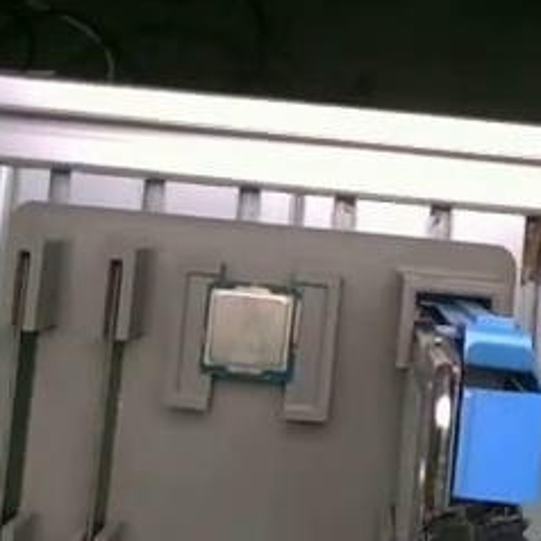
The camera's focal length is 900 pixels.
Question: teleop here, will the processor chip fit between the pads at 7 centimeters open? (Y/N)
Answer: Y

Question: depth from camera for the processor chip
Report lengths in centimeters.
Answer: 35.2 centimeters

